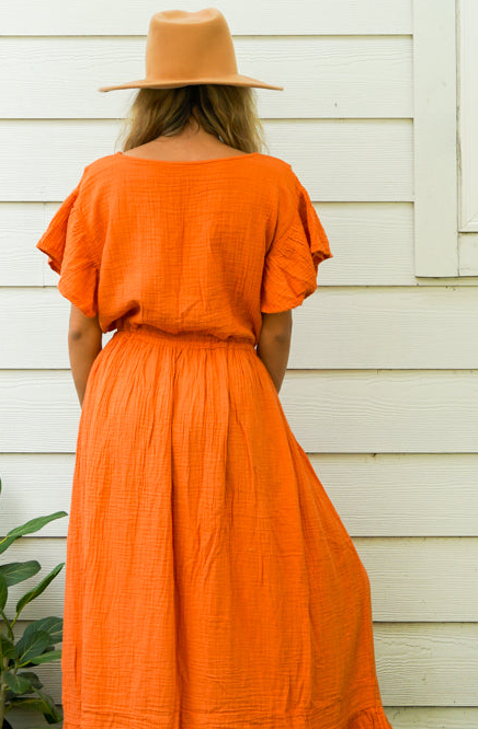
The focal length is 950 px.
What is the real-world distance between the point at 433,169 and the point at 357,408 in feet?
2.06

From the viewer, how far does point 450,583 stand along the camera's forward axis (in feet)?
7.85

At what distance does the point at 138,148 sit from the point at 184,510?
70 cm

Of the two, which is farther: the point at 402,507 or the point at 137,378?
the point at 402,507

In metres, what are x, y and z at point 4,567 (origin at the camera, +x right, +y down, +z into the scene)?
(-0.55, 0.47, 2.17)

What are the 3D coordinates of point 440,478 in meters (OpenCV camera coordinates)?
(0.51, 0.29, 2.41)

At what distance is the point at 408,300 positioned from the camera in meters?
2.42

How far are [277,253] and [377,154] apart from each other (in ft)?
2.31

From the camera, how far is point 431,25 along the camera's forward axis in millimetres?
2424

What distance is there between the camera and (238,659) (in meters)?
1.73

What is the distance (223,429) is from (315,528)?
0.29 metres

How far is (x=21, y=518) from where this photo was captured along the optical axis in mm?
2384

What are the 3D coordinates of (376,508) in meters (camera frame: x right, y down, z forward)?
(0.35, 0.37, 2.40)

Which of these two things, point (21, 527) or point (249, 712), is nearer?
point (249, 712)

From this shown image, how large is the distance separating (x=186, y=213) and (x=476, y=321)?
3.15ft

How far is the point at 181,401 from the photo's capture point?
1803 millimetres

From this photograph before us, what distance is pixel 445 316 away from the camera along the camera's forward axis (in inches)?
95.2

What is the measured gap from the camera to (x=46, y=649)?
6.83ft

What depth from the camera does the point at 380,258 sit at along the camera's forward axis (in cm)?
242

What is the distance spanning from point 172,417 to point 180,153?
0.50 meters

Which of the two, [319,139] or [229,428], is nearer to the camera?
[229,428]
